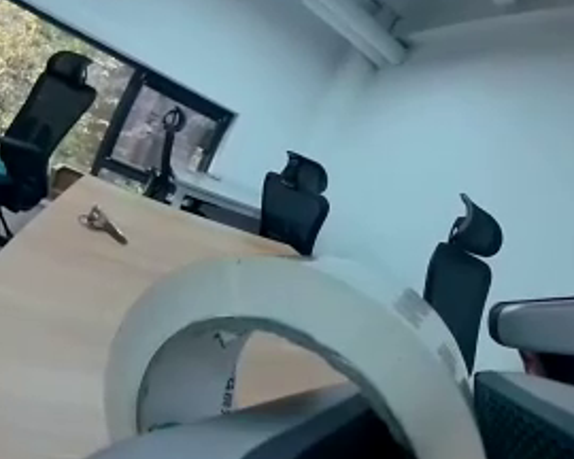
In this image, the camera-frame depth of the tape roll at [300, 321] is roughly 8.0 centimetres.
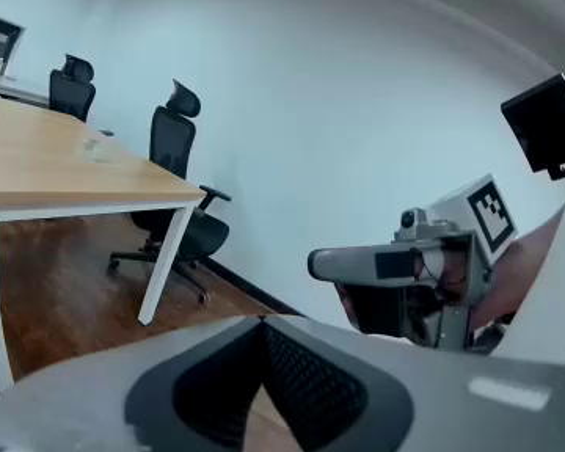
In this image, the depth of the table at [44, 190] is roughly 33.7 centimetres.
